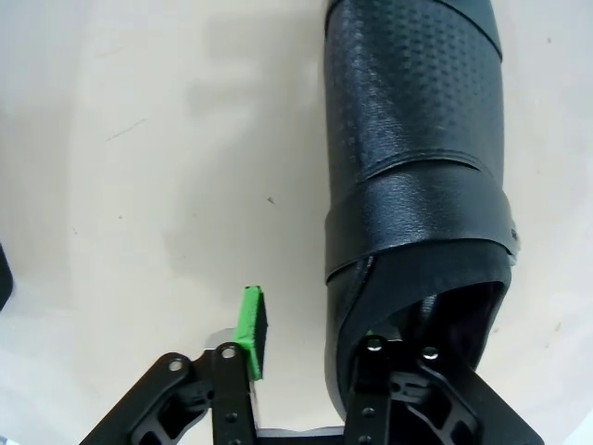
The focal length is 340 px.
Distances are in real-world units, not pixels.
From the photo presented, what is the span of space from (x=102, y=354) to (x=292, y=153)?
0.208m

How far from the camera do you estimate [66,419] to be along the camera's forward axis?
262 millimetres

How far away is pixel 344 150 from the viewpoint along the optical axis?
0.349 feet

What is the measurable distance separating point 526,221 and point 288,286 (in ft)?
0.525

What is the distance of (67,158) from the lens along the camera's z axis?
0.160 m

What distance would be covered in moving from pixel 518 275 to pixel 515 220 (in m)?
0.045

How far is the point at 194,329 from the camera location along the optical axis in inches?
8.19

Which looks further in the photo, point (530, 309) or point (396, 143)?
point (530, 309)

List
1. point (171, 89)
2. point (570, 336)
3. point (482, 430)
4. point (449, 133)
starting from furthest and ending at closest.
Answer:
point (570, 336) → point (171, 89) → point (449, 133) → point (482, 430)

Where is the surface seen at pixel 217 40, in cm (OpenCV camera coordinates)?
(-3.9, -9.3, 14.2)

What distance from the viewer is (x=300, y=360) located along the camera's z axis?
220mm

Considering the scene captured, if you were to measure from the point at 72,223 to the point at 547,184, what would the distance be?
30.3 centimetres

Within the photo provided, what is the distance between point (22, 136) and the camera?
152 mm

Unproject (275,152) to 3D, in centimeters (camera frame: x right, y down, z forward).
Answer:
(-1.1, -4.0, 16.5)

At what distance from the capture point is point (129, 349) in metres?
0.216

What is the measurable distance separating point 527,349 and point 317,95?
264mm

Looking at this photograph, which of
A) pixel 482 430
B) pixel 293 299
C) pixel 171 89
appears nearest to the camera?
pixel 482 430

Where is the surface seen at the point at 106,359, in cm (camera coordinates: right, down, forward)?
(-15.0, 10.0, 22.1)

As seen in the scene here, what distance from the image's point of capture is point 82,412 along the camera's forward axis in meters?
0.254

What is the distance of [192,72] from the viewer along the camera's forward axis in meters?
0.148

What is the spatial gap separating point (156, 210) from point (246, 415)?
0.130 m

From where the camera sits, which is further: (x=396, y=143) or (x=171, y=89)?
(x=171, y=89)

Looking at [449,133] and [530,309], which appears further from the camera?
[530,309]
